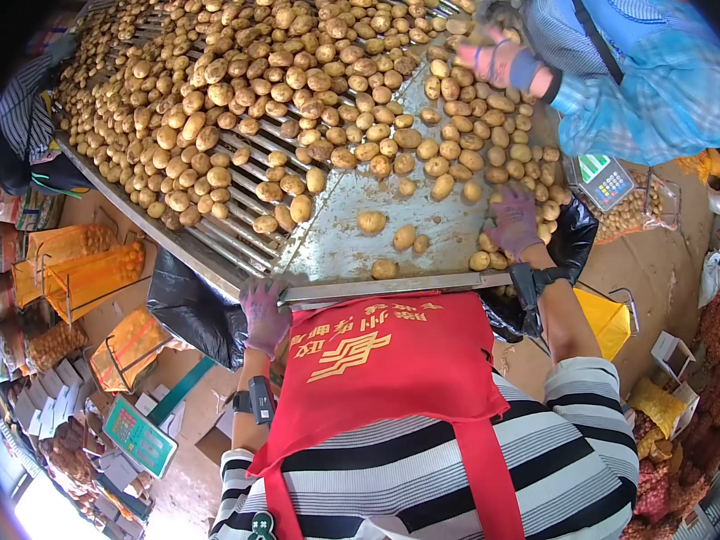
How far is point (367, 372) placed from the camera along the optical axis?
0.247 meters

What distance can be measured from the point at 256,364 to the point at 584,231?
915mm

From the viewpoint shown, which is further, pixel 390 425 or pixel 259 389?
pixel 259 389

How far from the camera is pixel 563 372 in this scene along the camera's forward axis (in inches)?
9.08

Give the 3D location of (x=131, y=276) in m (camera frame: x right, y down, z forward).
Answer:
(-1.435, 0.013, 1.296)

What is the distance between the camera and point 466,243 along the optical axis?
0.545 metres

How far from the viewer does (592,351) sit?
0.262 metres

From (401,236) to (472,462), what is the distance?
1.379ft

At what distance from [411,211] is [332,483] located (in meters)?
0.484

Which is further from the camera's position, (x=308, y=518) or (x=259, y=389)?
(x=259, y=389)

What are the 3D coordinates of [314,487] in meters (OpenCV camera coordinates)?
(-0.037, 0.162, 0.159)

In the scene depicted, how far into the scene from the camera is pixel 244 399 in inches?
14.25

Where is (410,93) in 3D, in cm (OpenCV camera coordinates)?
(9.8, -36.5, 47.9)

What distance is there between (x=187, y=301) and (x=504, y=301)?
3.074 ft

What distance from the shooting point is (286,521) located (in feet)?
0.440

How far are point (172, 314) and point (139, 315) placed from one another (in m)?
0.546

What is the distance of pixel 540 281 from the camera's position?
355 mm

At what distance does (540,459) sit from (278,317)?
42.7 centimetres

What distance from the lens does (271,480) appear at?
169 millimetres

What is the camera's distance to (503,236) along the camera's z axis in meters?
0.449
